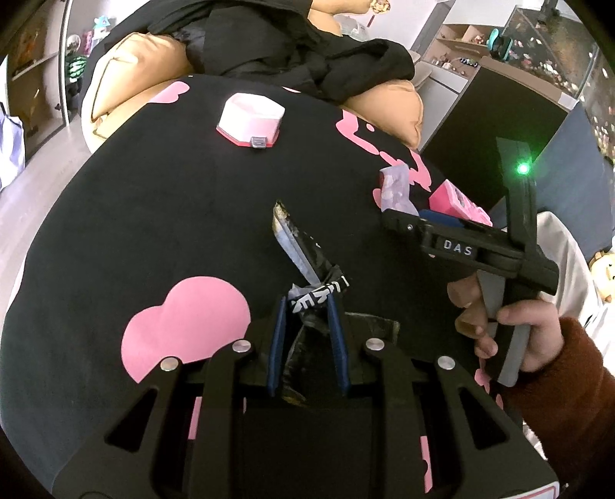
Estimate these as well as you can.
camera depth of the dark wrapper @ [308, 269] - 5.5 inches
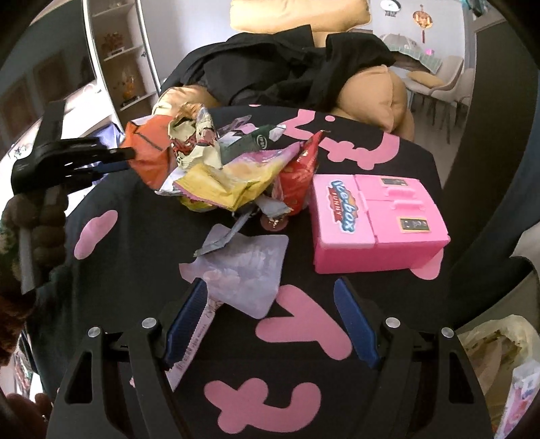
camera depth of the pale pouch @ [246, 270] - 6.3 inches
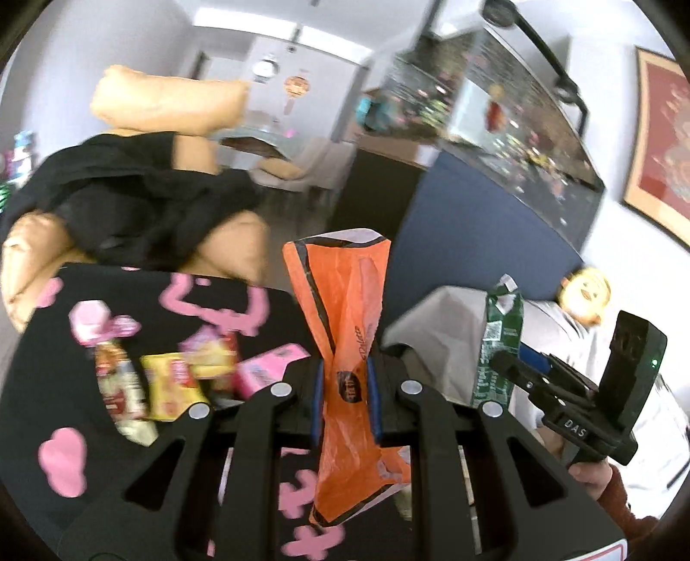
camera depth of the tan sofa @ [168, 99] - 24.9 inches
